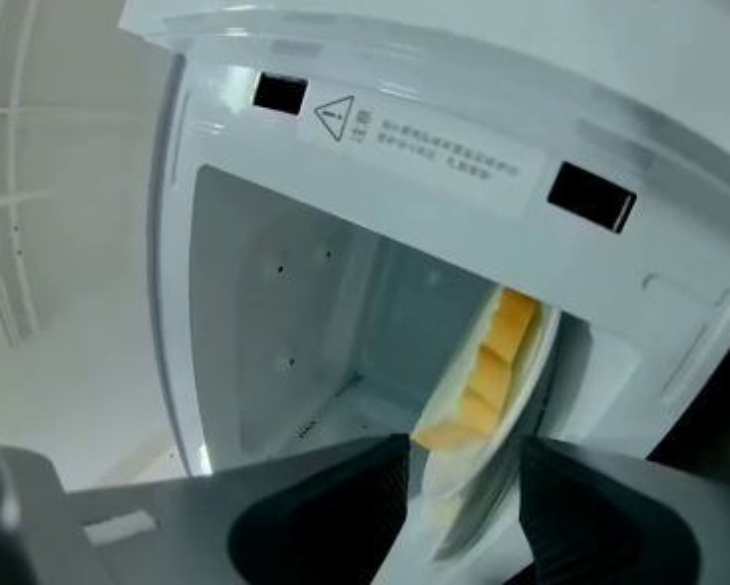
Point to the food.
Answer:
[498, 357]

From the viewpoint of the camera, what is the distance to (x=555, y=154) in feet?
0.187

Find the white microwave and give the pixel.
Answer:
(631,28)

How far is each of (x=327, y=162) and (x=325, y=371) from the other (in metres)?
0.346

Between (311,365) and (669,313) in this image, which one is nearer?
(669,313)

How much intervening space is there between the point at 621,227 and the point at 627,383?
0.154 feet

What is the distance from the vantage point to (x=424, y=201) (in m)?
0.079

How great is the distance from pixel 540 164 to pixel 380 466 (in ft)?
0.289

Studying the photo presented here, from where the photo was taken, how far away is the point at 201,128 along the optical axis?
0.107m

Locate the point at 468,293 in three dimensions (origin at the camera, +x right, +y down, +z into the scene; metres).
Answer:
(0.112, 0.001, 0.317)

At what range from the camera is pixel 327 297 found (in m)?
0.346

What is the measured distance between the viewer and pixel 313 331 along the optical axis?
0.349 meters

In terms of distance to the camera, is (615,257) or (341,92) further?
(341,92)

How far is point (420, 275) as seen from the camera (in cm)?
33.6

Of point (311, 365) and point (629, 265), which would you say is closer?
point (629, 265)

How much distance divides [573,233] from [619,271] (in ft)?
0.053

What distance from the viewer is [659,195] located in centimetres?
4.6

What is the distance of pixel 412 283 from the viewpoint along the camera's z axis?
0.343m

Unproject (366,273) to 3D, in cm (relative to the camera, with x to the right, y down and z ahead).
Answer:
(0.2, -2.2, 36.2)
